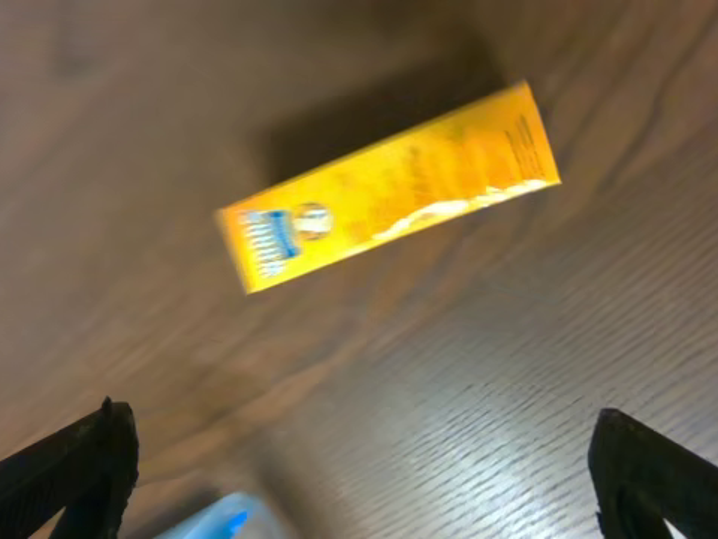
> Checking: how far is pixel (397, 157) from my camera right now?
roughly 7.8 in
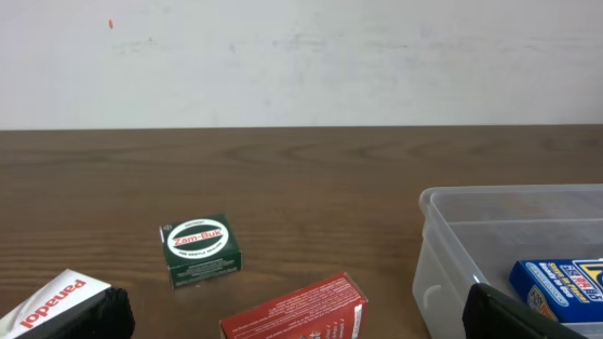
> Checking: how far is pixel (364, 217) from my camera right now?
roughly 15.9 in
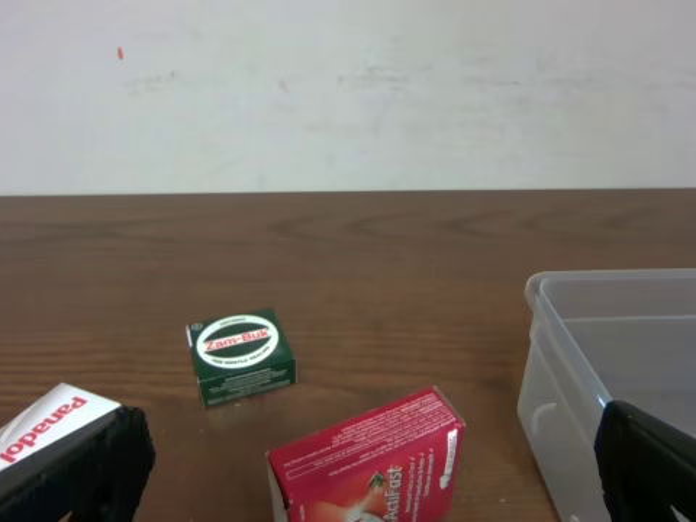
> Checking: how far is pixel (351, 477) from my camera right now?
roughly 7.6 in
